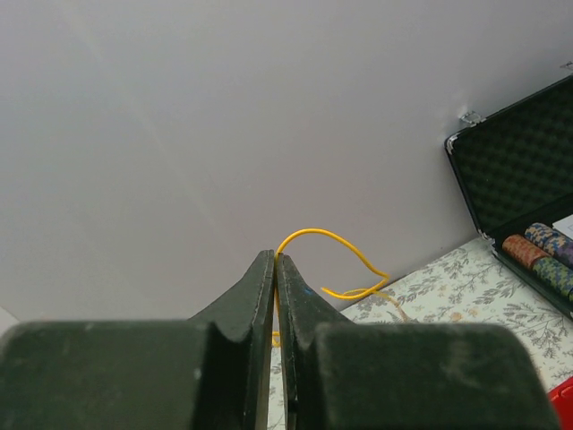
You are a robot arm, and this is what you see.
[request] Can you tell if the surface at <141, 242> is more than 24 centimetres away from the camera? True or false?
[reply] true
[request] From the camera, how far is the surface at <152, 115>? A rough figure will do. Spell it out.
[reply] fifty-one centimetres
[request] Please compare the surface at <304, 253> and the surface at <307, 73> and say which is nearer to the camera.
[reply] the surface at <307, 73>
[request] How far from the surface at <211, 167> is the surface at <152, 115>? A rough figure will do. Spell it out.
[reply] eleven centimetres
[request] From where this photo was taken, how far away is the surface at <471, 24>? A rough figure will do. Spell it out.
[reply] fifty-five centimetres
